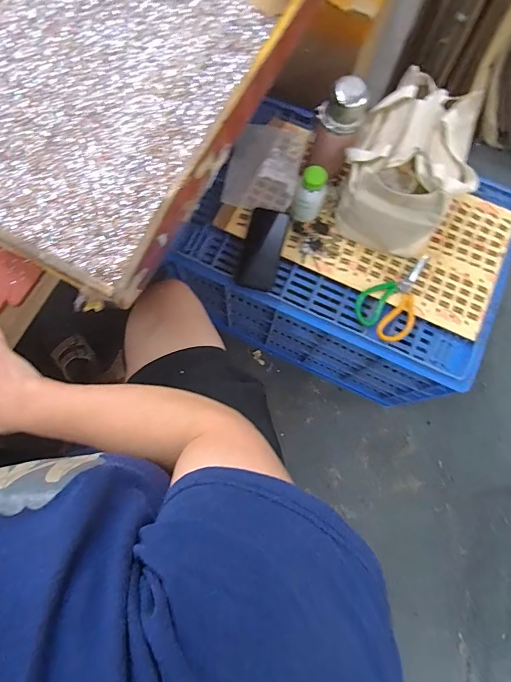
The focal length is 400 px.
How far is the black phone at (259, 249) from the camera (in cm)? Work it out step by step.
Edges: (272, 210), (251, 289)
True size across the line of sight ≈ 16.8 cm
Size in pixels = √((272 - 251)² + (289 - 210)²) = 82 px
Depth = focal length × true size / size in pixels = 400 × 16.8 / 82 = 82.0 cm
